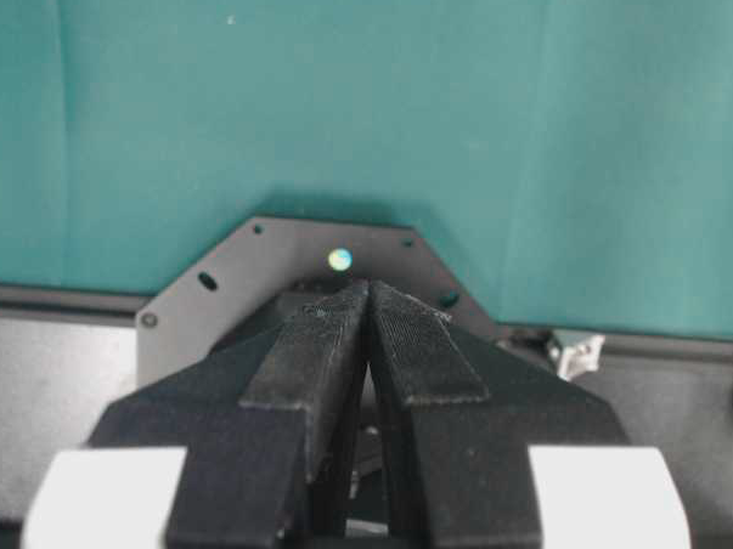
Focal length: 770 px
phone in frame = no
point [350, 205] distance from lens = 42.4 cm
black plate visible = yes
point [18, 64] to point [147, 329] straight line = 15.6 cm
